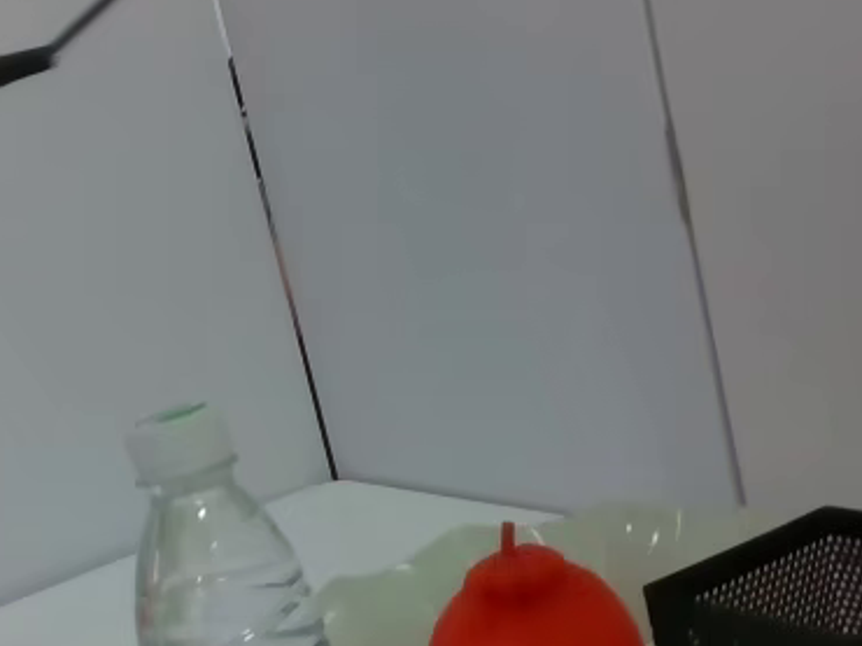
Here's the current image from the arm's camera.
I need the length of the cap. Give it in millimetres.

30 mm.

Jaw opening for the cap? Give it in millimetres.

21 mm.

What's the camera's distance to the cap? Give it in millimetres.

425 mm.

